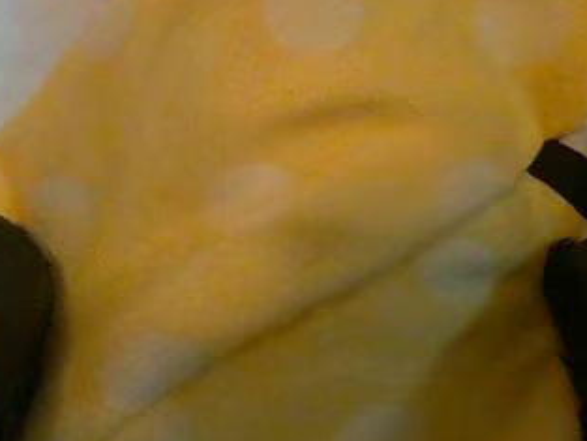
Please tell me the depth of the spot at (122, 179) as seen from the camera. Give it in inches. around 4 inches
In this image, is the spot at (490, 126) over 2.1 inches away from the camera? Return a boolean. true
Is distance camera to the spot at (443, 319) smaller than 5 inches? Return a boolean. true
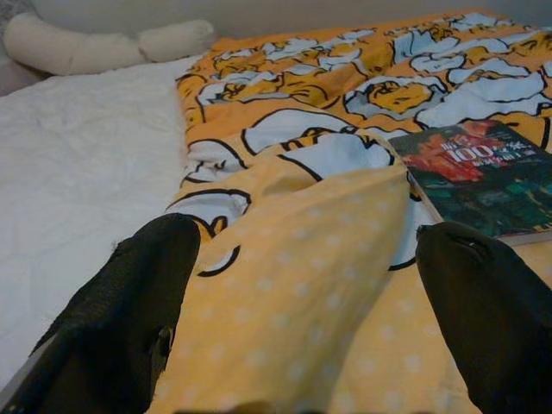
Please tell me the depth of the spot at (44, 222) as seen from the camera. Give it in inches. around 19 inches
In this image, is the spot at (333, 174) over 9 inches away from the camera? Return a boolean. true
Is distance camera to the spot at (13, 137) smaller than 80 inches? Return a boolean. true
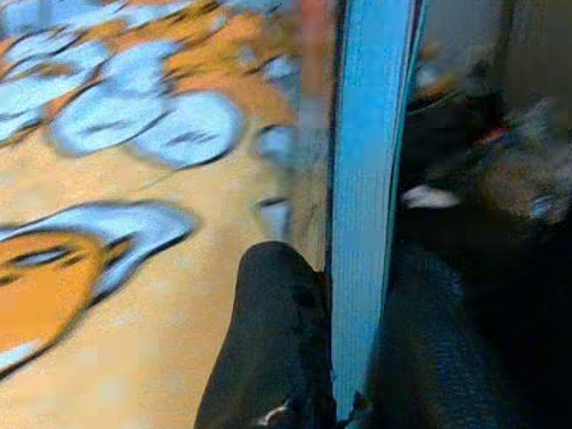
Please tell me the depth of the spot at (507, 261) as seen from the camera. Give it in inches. around 32 inches
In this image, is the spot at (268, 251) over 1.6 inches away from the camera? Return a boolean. true
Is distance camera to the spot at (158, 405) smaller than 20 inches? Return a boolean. true
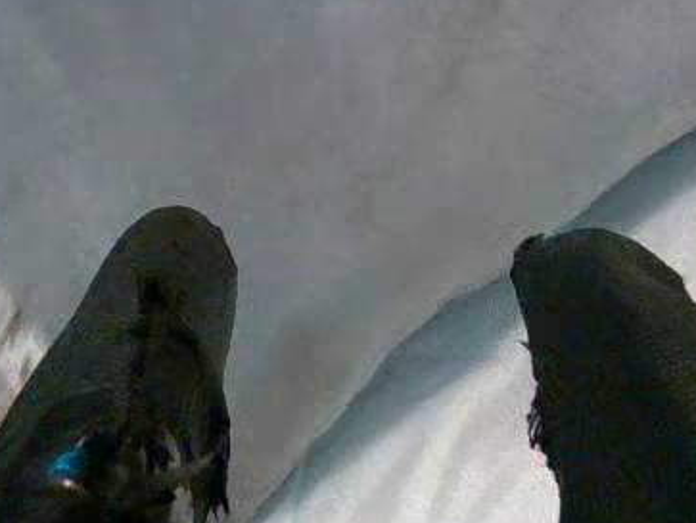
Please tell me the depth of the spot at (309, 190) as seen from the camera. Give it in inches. around 9 inches
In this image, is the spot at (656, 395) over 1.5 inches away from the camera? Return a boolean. true
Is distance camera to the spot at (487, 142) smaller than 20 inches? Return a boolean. true
